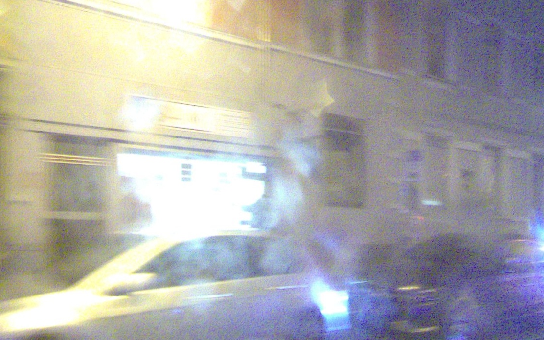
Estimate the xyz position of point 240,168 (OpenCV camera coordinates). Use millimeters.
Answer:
(-724, -24, 10974)

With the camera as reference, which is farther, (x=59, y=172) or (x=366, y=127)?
(x=366, y=127)

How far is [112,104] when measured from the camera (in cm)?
865

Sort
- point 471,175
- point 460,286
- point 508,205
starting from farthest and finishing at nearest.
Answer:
point 508,205 > point 471,175 > point 460,286

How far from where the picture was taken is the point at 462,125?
1459cm

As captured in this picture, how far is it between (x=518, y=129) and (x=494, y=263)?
1051 cm

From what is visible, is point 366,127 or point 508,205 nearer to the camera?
point 366,127

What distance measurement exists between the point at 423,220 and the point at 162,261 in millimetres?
9533

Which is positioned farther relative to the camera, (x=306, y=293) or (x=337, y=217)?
(x=337, y=217)

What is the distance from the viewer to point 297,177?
1078cm

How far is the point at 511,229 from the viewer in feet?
51.8

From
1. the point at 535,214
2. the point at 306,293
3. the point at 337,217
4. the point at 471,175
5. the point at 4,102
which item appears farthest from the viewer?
the point at 535,214

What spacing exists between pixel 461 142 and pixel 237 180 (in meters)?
7.23

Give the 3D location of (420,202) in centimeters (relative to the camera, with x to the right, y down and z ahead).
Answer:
(397, 86, 1327)

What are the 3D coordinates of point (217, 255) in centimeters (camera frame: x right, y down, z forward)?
(-52, 78, 451)

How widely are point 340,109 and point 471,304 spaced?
243 inches

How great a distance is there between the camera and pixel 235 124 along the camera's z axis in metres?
10.1

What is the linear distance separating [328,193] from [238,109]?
10.7 ft

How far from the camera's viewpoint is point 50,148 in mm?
8144

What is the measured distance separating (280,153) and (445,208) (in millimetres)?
5936

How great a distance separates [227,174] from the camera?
32.7 ft

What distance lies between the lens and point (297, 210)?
1072 centimetres

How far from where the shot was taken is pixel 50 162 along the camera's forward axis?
811cm
